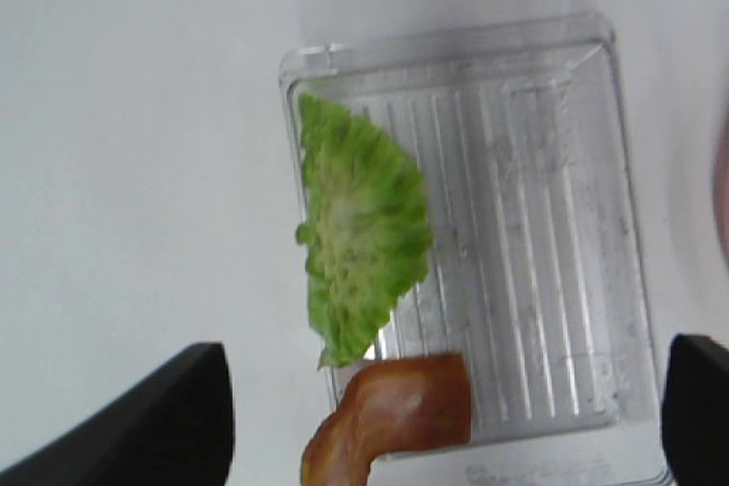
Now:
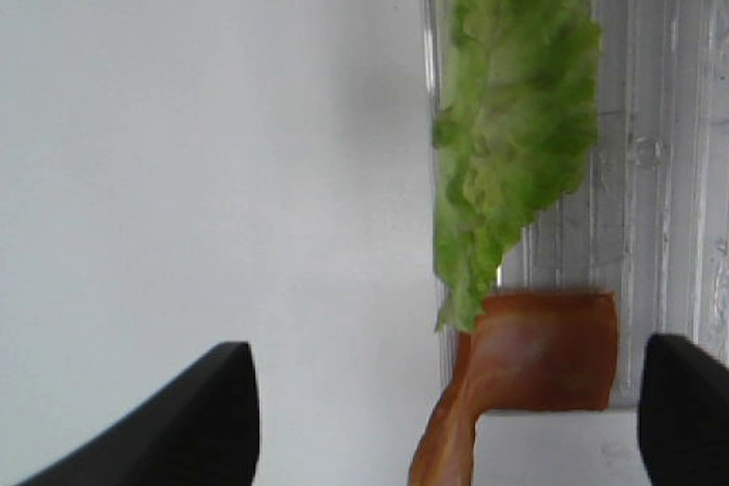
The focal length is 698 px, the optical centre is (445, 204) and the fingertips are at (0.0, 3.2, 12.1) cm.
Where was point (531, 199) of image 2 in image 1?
[393, 289]
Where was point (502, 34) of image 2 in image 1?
[359, 182]
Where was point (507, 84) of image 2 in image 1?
[365, 213]
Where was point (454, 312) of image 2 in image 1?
[331, 356]
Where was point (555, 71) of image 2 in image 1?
[397, 203]
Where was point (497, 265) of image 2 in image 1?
[373, 338]
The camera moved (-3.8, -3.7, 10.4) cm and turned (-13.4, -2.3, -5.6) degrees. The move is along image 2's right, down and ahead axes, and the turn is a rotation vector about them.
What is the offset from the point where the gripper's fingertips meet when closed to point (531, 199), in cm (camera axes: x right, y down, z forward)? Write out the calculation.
Match in image 1: (393, 289)
Lens distortion: small
With the camera's turn undone = (393, 289) rotated by (13.4, 2.3, 5.6) degrees = (421, 121)
Shift in x = 421 - 531 = -110 px
Pixels from centre = 421 - 445 = -24 px
Depth = (focal length * move right - pixels from centre * move ahead) / shift = (698 * (-3.8) - (-24) * 10.4) / (-110) = (-2652.4 - (-249.6)) / (-110) = -2402.8 / (-110) = 21.8 cm
Right of the camera = (x - centre x) * depth / focal length = (531 - 445) * 21.8 / 698 = 2.7 cm
Down from the camera = (y - centre y) * depth / focal length = (199 - 204) * 21.8 / 698 = -0.2 cm
Offset = (right, down, depth) - fingertips = (2.7, -0.2, 21.8) - (0.0, 3.2, 12.1) = (2.7, -3.4, 9.7) cm
Would closing now pinch that exact spot? no
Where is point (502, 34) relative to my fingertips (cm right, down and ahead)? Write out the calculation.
Match in image 1: (359, 182)
Lens distortion: small
With the camera's turn undone = (359, 182) rotated by (13.4, 2.3, 5.6) degrees = (396, 8)
Shift in x = 396 - 502 = -106 px
Pixels from centre = 396 - 445 = -49 px
Depth = (focal length * move right - pixels from centre * move ahead) / shift = (698 * (-3.8) - (-49) * 10.4) / (-106) = (-2652.4 - (-509.6)) / (-106) = -2142.8 / (-106) = 20.2 cm
Right of the camera = (x - centre x) * depth / focal length = (502 - 445) * 20.2 / 698 = 1.6 cm
Down from the camera = (y - centre y) * depth / focal length = (34 - 204) * 20.2 / 698 = -4.9 cm
Offset = (right, down, depth) - fingertips = (1.6, -4.9, 20.2) - (0.0, 3.2, 12.1) = (1.6, -8.1, 8.1) cm
Would closing now pinch that exact spot? no
